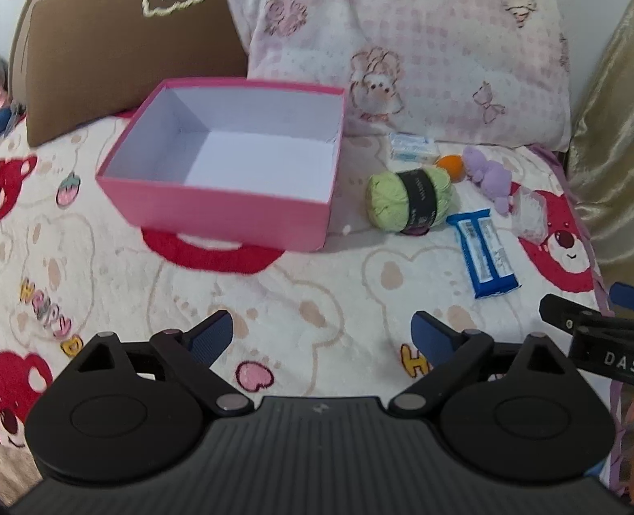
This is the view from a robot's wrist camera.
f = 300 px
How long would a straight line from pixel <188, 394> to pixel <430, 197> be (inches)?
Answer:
Approximately 13.7 in.
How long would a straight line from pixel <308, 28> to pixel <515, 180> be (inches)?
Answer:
Approximately 17.1 in.
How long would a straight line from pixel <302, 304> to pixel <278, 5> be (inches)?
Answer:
Approximately 17.1 in.
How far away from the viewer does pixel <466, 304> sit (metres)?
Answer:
Approximately 0.344 m.
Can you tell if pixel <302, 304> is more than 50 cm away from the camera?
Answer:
no
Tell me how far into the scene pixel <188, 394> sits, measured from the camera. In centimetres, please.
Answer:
About 6.2 cm.
